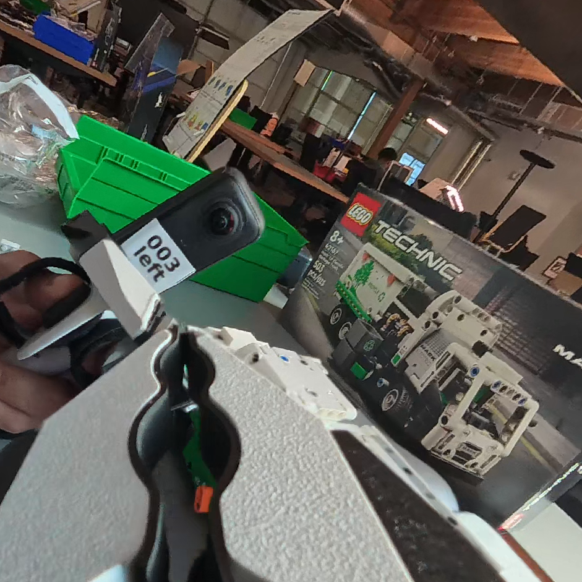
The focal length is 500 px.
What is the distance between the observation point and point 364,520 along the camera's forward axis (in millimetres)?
75

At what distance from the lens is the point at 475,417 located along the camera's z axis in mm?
479

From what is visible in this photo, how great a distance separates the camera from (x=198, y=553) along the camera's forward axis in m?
0.244

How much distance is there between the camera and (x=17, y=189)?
1.842 feet

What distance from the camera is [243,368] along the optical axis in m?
0.113

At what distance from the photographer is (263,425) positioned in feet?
0.309

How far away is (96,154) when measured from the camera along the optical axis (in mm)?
700

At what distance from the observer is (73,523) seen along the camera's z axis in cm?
6.6

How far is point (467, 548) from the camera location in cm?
7.3
